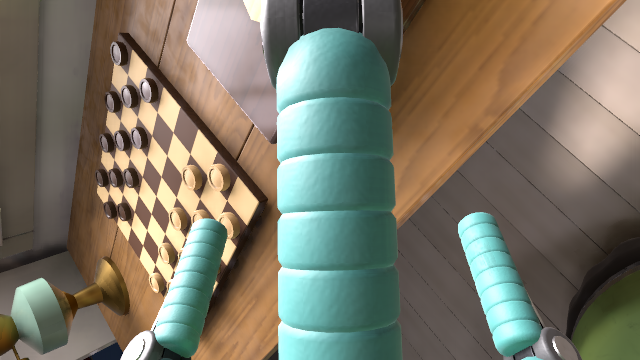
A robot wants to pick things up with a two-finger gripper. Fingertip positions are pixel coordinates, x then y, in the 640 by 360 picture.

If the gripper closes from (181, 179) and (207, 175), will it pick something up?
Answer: Yes

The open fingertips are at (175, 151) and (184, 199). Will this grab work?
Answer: No

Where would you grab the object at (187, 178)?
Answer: [[188, 156], [200, 198]]

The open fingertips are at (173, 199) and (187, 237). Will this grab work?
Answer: Yes

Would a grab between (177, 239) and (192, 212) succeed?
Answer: No

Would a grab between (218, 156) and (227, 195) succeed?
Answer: Yes

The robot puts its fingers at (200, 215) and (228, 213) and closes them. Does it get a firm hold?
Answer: No

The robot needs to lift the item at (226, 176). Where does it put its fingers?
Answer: [[214, 153], [228, 199]]

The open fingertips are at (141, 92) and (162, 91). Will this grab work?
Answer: Yes

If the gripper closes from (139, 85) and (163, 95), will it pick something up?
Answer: Yes

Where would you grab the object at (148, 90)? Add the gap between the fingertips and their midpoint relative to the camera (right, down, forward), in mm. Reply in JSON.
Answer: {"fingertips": [[147, 68], [155, 111]], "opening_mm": 50, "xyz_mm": [-200, -106, 473]}

